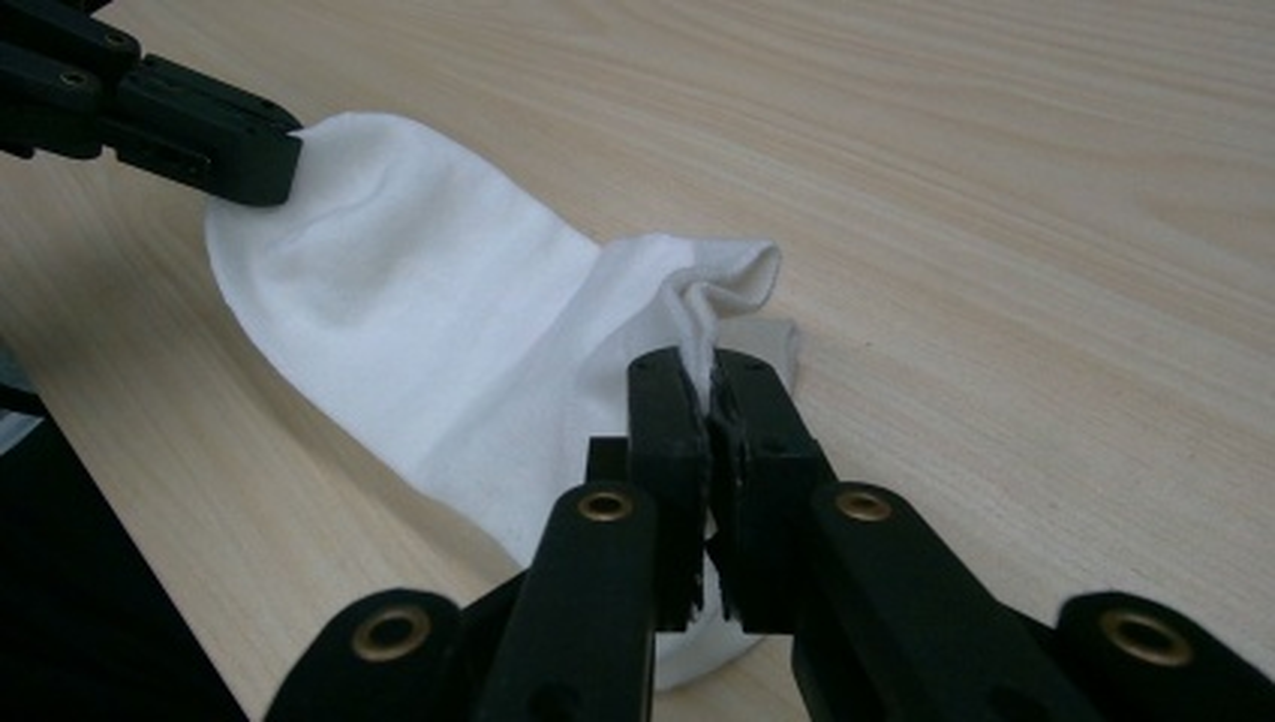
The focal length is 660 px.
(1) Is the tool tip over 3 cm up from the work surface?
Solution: yes
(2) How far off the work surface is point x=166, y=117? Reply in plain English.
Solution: Point x=166, y=117 is 6.8 cm above the work surface.
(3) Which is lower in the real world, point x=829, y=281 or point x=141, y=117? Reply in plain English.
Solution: The one that's lower is point x=829, y=281.
